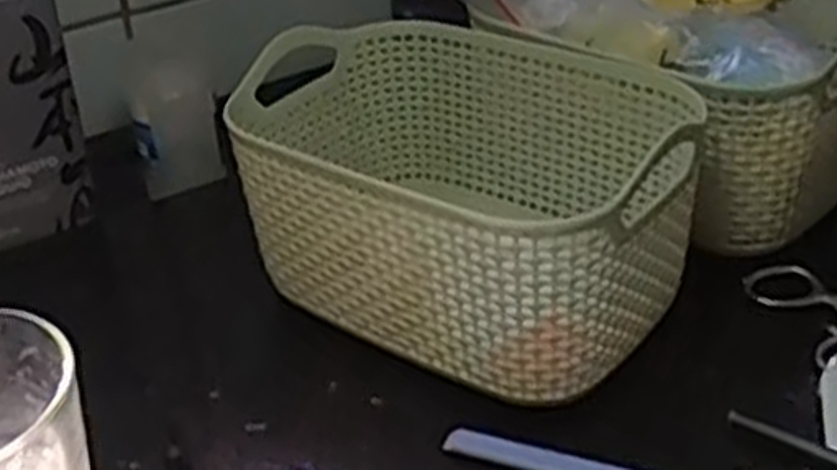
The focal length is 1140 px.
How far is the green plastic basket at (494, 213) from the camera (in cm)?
44.1
